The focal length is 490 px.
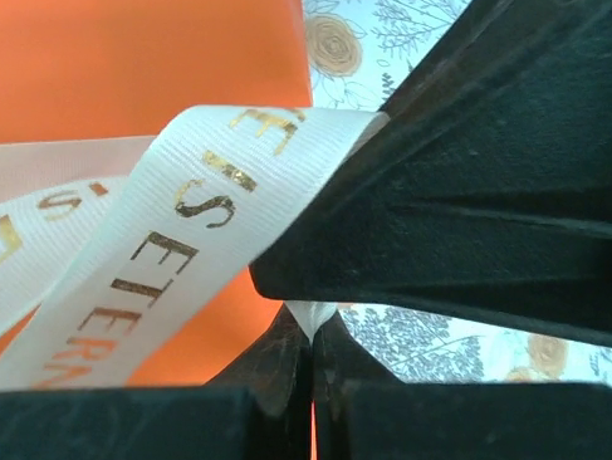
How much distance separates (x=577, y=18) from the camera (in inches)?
2.51

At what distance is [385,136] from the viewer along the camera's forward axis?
0.084 metres

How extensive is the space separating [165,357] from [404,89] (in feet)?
0.421

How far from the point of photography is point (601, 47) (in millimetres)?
71

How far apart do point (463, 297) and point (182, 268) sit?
56mm

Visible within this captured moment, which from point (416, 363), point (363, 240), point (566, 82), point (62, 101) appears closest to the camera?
point (566, 82)

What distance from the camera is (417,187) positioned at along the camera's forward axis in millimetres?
88

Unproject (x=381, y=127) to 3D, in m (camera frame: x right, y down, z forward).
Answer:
(0.013, -0.018, 0.087)

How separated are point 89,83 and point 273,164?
12.9cm

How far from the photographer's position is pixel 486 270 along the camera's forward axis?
9.7 cm

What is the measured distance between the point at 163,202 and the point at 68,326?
0.119ft

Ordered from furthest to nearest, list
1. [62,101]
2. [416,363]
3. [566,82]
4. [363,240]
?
1. [416,363]
2. [62,101]
3. [363,240]
4. [566,82]

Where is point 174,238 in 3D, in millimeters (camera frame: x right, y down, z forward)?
(-24, 2, 91)

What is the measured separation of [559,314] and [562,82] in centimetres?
4.3

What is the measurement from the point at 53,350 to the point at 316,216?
0.205ft

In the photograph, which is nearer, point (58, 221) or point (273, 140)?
point (273, 140)

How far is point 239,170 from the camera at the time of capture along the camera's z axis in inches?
3.12

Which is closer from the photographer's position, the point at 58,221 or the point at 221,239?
the point at 221,239

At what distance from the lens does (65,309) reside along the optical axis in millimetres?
97

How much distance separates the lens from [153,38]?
0.613 ft

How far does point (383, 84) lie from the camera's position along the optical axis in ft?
0.988

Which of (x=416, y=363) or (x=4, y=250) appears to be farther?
(x=416, y=363)

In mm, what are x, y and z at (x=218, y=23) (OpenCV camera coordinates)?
(-35, -81, 194)
